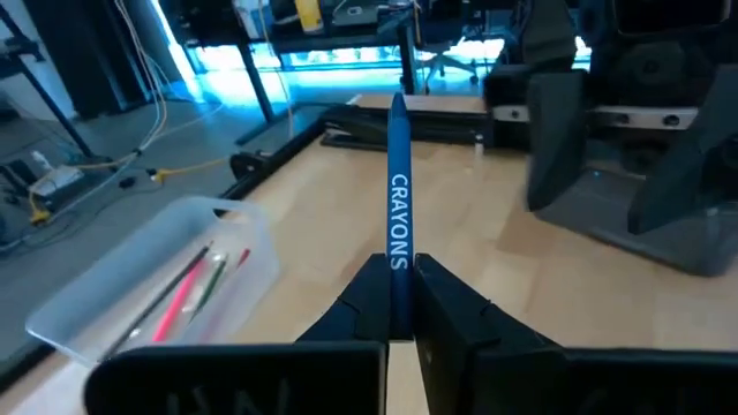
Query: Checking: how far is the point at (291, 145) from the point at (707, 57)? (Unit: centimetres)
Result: 57.4 cm.
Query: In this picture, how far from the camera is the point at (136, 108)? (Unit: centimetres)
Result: 421.5 cm.
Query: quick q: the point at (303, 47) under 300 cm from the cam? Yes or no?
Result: Yes.
